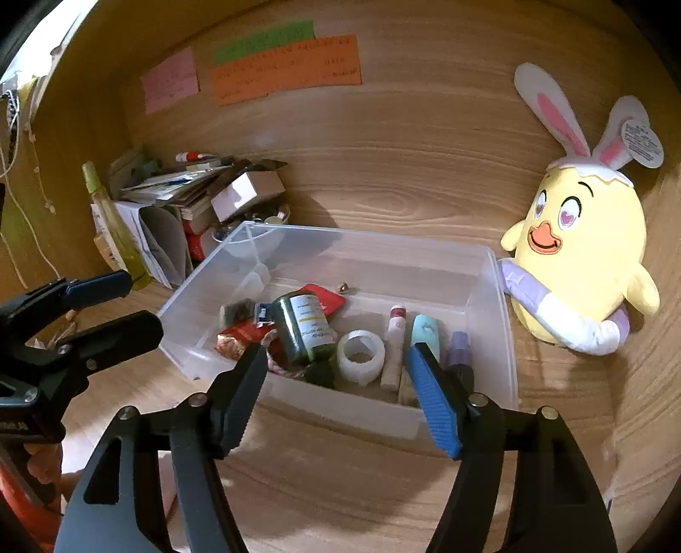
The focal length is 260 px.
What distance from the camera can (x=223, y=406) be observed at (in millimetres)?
68

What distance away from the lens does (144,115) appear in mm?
317

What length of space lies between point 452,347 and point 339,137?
259mm

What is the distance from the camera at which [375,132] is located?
10.38 inches

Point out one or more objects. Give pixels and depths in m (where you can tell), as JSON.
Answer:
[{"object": "red packet", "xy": [327, 300]}, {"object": "wooden bench", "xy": [340, 488], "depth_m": 0.144}, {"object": "clear plastic bin", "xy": [489, 272]}, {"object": "dark green jar", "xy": [304, 332], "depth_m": 0.189}, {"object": "teal tube", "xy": [425, 332], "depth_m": 0.215}, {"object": "purple tube", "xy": [460, 348], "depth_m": 0.198}]

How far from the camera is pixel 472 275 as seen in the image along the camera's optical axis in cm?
23.1

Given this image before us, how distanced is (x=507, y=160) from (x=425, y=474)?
31.3cm

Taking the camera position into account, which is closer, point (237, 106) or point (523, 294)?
point (523, 294)

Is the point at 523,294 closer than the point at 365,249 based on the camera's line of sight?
Yes

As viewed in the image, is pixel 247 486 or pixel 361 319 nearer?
pixel 247 486

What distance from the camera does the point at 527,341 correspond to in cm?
21.2

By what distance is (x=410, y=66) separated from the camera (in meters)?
0.197

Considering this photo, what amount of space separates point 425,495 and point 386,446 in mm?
51

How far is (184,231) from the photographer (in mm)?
313

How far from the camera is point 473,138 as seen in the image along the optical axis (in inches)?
8.93

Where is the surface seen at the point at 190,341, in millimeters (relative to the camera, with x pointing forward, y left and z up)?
(212, 132, -53)

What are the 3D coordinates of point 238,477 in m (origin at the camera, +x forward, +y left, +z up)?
(0.151, 0.073, -0.148)

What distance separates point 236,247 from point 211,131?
0.705ft
